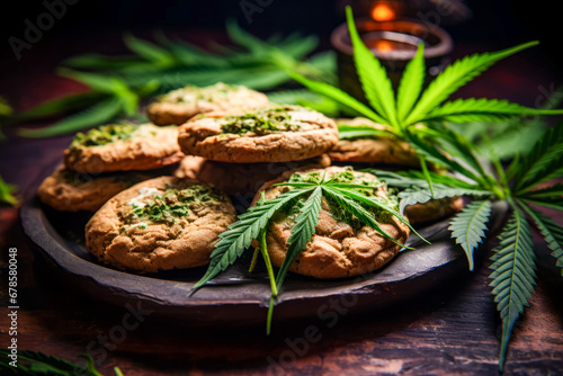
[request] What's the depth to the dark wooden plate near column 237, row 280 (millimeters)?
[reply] 335
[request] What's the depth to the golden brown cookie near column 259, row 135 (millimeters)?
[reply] 364
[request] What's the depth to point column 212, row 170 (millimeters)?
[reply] 400
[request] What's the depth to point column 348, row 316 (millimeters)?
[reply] 339
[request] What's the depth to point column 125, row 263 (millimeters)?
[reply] 347
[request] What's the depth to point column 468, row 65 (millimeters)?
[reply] 403
